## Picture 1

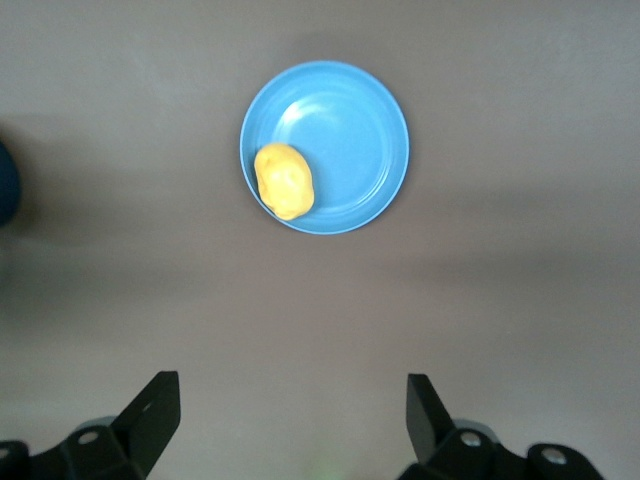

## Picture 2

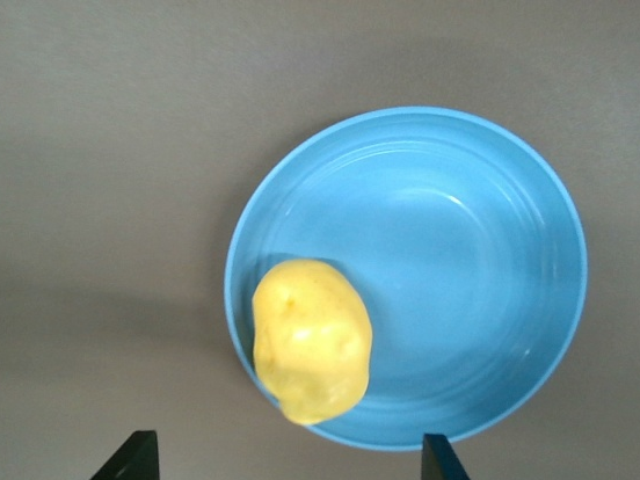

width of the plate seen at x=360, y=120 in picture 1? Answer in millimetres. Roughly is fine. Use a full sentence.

The estimated width of the plate seen at x=360, y=120 in picture 1 is 200 mm.

